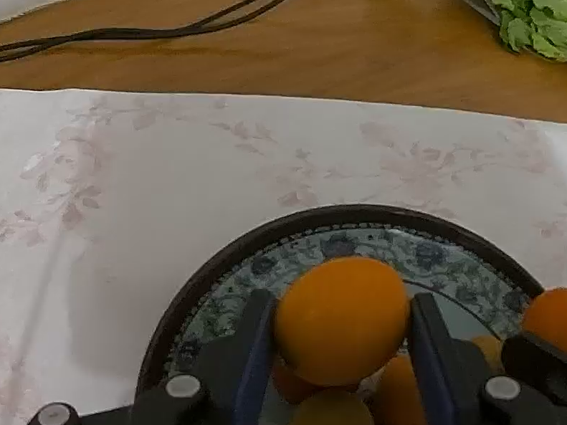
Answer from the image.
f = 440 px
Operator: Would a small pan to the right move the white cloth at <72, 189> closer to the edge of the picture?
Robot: yes
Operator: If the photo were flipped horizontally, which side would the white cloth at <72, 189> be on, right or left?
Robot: right
